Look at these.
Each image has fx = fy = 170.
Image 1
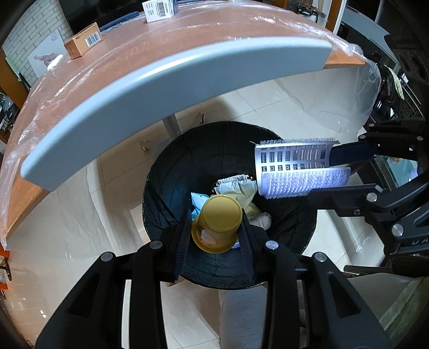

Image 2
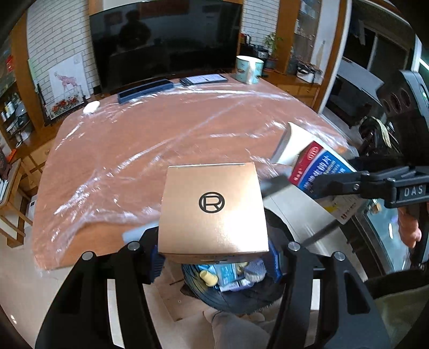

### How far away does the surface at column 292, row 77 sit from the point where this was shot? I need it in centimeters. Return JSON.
{"value_cm": 172}

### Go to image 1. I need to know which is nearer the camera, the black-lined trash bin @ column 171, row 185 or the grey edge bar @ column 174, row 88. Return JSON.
{"value": "grey edge bar"}

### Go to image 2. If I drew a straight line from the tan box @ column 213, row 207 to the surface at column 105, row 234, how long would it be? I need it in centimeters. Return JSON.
{"value_cm": 16}

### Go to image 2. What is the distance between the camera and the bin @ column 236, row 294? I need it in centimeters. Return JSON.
{"value_cm": 34}

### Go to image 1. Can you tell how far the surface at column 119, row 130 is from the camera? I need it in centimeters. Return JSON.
{"value_cm": 9}

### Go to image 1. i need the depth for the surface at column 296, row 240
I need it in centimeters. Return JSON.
{"value_cm": 19}

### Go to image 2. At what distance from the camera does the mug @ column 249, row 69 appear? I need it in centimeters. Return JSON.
{"value_cm": 42}

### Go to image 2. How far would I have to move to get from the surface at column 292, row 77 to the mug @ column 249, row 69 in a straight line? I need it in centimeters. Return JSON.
{"value_cm": 188}

